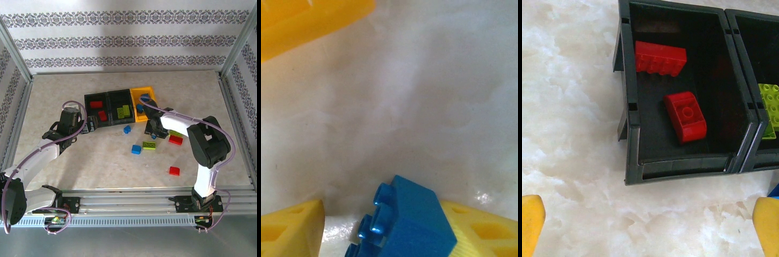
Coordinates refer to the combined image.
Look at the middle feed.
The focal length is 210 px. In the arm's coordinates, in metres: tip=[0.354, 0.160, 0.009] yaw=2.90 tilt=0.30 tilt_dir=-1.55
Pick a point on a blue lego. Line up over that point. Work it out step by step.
Blue lego: pixel (414, 219)
Where the gripper would land: (378, 210)
Error right in the picture ~ 0.012 m
Error up in the picture ~ 0.014 m (measured parallel to the ground, though from here the point appears below the landing spot)
Picture right, in the arm's axes = (cos(yaw), sin(yaw)) = (cos(2.90), sin(2.90)) = (-0.971, 0.239)
Picture up, in the arm's axes = (-sin(yaw), cos(yaw)) = (-0.239, -0.971)
Move = error right * picture right + error up * picture up = 0.012 * (-0.971, 0.239) + 0.014 * (-0.239, -0.971) = (-0.015, -0.011) m
Target = tip + move = (0.354, 0.160) + (-0.015, -0.011) = (0.339, 0.149) m
Distance to move = sqrt((-0.015)**2 + (-0.011)**2) = 0.019 m
Already lined up (within 0.02 m)? 0.019 < 0.02, so yes
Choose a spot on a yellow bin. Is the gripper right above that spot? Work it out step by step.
Yellow bin: pixel (275, 31)
Where the gripper would land: (378, 210)
Error right in the picture ~ -0.025 m
Error up in the picture ~ 0.066 m
Picture right, in the arm's axes = (cos(yaw), sin(yaw)) = (cos(2.90), sin(2.90)) = (-0.971, 0.239)
Picture up, in the arm's axes = (-sin(yaw), cos(yaw)) = (-0.239, -0.971)
Move = error right * picture right + error up * picture up = -0.025 * (-0.971, 0.239) + 0.066 * (-0.239, -0.971) = (0.009, -0.070) m
Target = tip + move = (0.354, 0.160) + (0.009, -0.070) = (0.363, 0.090) m
Distance to move = sqrt(0.009**2 + (-0.070)**2) = 0.071 m
Lined up (within 0.02 m)? 0.071 >= 0.02, so no
